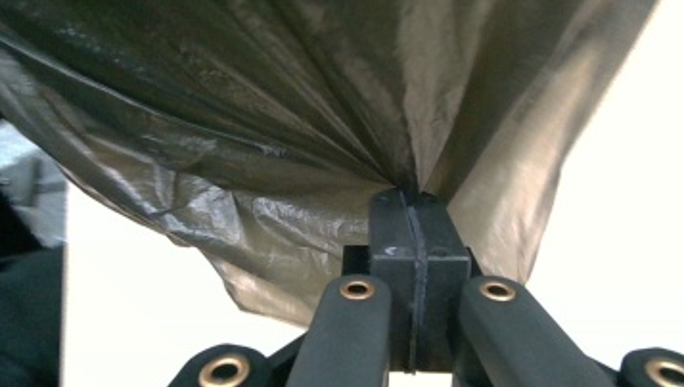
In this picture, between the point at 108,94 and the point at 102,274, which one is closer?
the point at 108,94

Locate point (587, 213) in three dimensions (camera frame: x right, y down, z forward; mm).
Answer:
(117, 10, 193)

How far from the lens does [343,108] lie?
0.139 metres

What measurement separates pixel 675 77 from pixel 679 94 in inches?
0.56

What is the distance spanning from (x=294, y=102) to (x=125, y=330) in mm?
137

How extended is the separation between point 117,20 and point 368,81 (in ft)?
0.279

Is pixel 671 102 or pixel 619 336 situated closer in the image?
pixel 619 336

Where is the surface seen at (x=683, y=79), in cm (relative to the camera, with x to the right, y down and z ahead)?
(19.4, -6.5, 22.7)

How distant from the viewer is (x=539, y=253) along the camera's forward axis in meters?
0.185

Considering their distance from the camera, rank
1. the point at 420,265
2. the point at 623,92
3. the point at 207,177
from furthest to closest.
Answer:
the point at 623,92
the point at 207,177
the point at 420,265

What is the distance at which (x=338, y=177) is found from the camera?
0.158m

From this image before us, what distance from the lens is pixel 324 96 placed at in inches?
5.64

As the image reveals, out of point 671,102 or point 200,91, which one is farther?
point 671,102

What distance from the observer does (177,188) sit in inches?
6.90

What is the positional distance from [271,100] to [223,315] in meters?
0.105

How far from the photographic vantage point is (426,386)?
0.542 feet

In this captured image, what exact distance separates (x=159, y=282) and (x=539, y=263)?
0.181m

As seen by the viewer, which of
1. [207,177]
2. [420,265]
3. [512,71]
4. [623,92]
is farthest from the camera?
[623,92]

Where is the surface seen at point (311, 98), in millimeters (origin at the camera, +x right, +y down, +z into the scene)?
(-10, -33, 144)

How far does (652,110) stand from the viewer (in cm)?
22.0

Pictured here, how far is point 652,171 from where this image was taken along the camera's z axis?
19.9cm

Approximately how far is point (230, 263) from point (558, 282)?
0.471ft

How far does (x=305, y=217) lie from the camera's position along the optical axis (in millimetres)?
171
